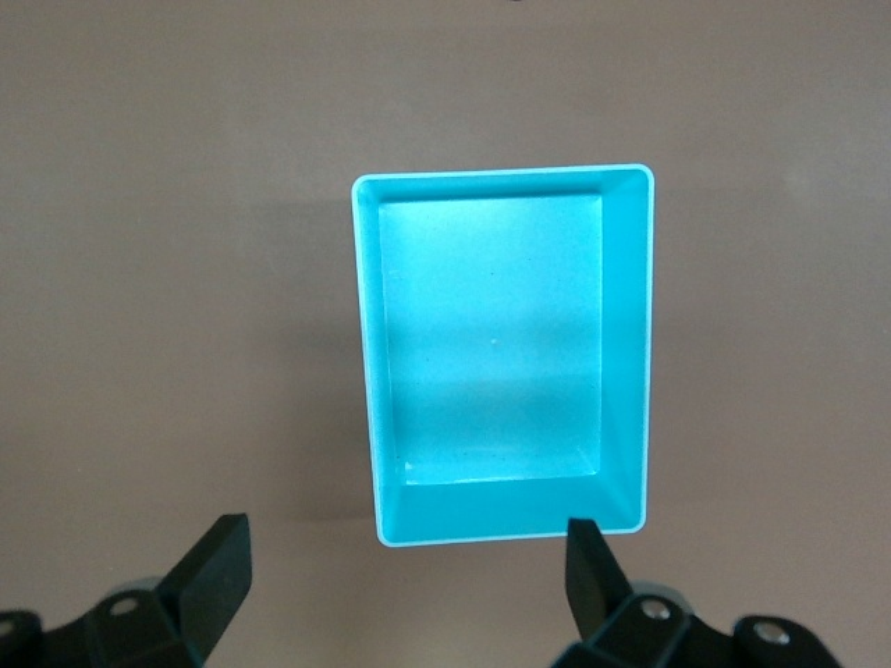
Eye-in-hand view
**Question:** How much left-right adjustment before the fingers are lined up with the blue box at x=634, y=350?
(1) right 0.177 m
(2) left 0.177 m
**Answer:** (1) right 0.177 m

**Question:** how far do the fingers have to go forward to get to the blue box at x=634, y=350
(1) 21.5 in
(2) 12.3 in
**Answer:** (2) 12.3 in

